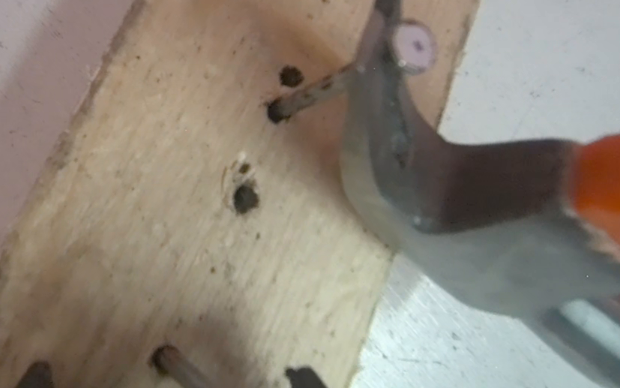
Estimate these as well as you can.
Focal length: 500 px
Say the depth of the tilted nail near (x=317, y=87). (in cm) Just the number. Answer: 11.6
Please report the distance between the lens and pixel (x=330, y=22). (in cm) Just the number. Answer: 12.4
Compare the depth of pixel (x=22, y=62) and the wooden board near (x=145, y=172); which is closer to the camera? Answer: wooden board near (x=145, y=172)
